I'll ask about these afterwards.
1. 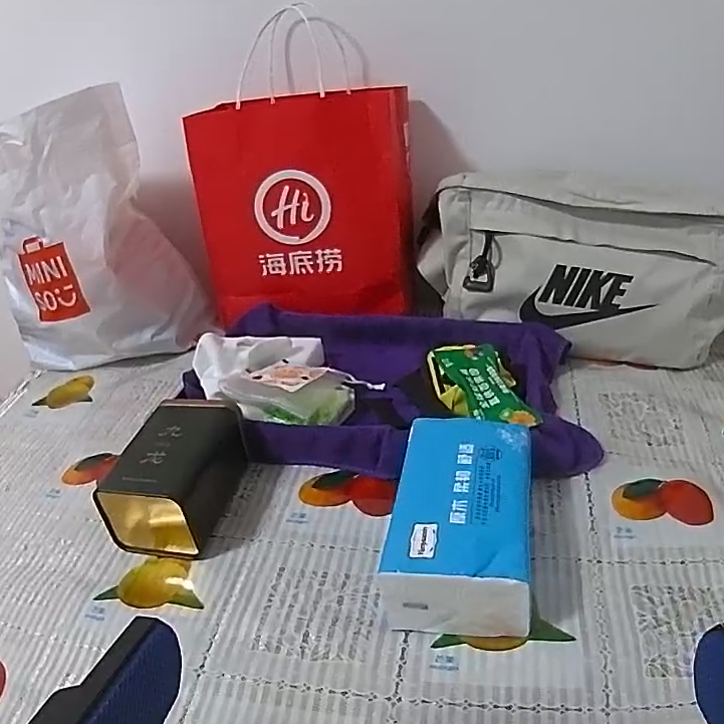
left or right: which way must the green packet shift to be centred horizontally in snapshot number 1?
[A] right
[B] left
B

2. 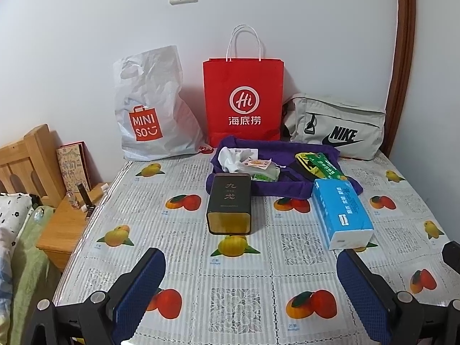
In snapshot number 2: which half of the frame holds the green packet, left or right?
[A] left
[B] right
B

